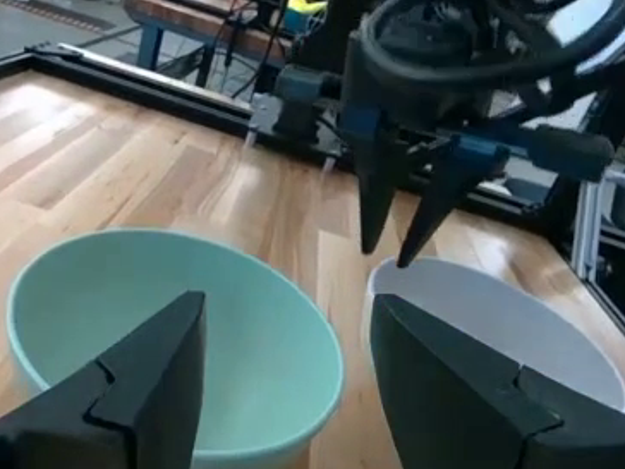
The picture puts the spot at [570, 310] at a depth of 0.591 m.
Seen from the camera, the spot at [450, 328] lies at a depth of 0.091 m.
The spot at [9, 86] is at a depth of 0.623 m.
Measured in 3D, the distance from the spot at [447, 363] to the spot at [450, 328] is 0.014 m.
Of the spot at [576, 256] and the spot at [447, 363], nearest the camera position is the spot at [447, 363].
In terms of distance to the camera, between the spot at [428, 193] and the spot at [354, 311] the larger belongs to the spot at [354, 311].
